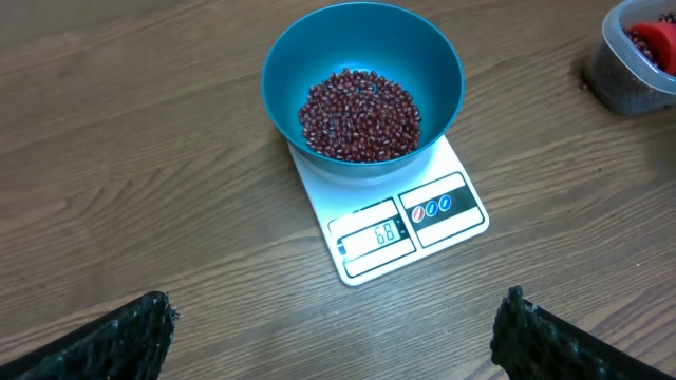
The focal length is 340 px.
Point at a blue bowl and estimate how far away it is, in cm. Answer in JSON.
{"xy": [357, 36], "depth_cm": 33.9}
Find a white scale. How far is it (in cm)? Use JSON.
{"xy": [393, 216], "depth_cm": 32.4}
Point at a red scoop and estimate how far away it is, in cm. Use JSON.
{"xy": [658, 32], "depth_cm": 33.3}
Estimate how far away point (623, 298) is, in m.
0.310
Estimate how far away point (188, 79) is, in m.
0.418
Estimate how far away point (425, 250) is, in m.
0.316
